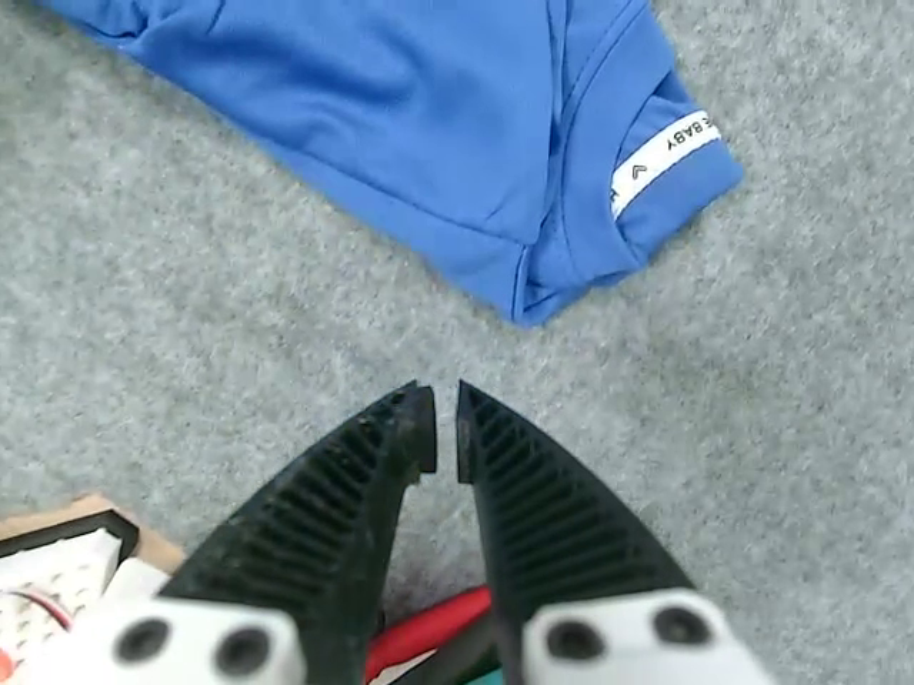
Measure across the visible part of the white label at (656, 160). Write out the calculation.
Physical span ≈ 3.7 cm
Edge pixels: (611, 195), (708, 121)
Span in pixels = √((708 - 611)² + (195 - 121)²) = 122 px
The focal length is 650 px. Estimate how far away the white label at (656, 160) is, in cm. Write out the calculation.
Distance = focal length · physical span / span in pixels = 650 · 3.7 / 122 = 19.7 cm
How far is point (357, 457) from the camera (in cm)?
11.2
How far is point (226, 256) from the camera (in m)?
0.23
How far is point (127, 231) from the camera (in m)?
0.22
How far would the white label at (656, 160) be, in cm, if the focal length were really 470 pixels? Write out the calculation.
Distance = focal length · physical span / span in pixels = 470 · 3.7 / 122 = 14.3 cm
